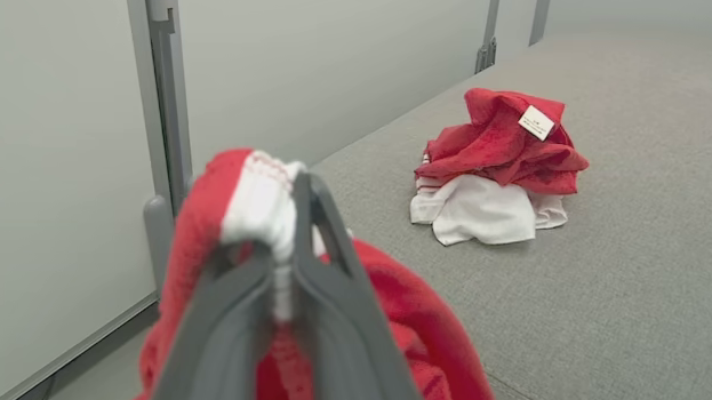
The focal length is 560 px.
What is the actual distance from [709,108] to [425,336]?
2.683 feet

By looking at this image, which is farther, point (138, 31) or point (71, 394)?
point (71, 394)

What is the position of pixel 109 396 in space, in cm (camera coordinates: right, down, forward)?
(-35.1, 28.0, 78.2)

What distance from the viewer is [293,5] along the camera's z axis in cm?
87.7

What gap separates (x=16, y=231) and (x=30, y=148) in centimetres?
10.3

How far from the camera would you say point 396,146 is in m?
0.684

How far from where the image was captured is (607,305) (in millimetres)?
460

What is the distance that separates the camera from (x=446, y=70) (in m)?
1.445

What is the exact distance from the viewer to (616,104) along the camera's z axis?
2.532 ft

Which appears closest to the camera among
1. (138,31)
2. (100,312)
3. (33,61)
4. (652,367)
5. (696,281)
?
(652,367)

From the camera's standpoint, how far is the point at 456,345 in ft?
0.415

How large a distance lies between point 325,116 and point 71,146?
528mm

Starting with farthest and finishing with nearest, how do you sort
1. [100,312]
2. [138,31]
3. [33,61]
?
[100,312] > [138,31] > [33,61]

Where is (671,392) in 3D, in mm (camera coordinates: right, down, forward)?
(211, 129, 404)

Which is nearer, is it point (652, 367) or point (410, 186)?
point (652, 367)

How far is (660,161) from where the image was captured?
645mm

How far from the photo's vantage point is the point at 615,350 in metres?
0.429

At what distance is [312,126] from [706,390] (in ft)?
2.502

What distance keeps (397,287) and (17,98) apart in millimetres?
596

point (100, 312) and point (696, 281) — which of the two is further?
point (100, 312)

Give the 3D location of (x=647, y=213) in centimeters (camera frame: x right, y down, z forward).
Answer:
(27.5, 1.1, 56.0)

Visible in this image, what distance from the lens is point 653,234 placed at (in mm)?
533

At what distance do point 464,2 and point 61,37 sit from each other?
1049 mm
